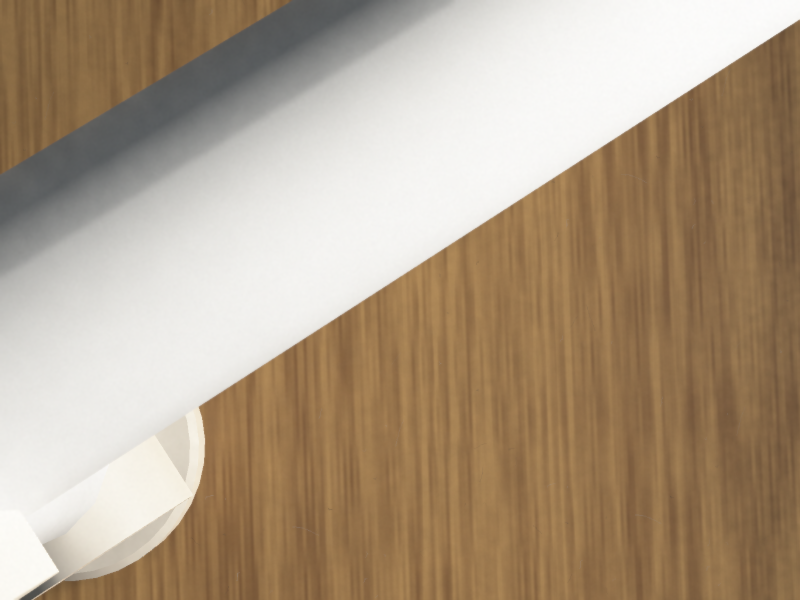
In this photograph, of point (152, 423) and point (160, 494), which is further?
point (160, 494)

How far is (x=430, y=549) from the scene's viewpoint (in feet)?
2.92

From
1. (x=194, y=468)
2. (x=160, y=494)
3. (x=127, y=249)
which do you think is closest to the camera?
(x=127, y=249)

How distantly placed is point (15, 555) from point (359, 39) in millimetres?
152

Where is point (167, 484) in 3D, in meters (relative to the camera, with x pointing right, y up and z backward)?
(-0.105, -0.084, -0.767)

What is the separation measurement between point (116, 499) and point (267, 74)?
36.6cm

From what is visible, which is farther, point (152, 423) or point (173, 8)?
point (173, 8)

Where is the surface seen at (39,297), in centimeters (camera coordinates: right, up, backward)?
(-8.5, 0.1, -40.0)

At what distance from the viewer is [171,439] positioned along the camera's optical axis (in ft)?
2.81

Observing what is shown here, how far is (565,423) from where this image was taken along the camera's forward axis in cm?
89.3

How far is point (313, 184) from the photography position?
41.5 cm

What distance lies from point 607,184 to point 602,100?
1.505 ft

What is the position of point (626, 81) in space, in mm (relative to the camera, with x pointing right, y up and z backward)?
(59, 57, -444)

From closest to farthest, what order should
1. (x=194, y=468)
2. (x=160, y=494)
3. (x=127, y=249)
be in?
1. (x=127, y=249)
2. (x=160, y=494)
3. (x=194, y=468)

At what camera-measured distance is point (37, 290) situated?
1.314 feet

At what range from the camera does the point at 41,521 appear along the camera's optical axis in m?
0.61

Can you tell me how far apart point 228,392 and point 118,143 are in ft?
1.59

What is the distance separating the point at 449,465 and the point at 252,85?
0.50 meters

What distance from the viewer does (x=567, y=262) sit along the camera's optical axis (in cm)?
89.6

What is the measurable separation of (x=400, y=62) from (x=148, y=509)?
0.38 meters

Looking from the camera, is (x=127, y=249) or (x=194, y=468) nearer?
(x=127, y=249)

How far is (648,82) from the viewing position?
0.45 m

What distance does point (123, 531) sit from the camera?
742 millimetres
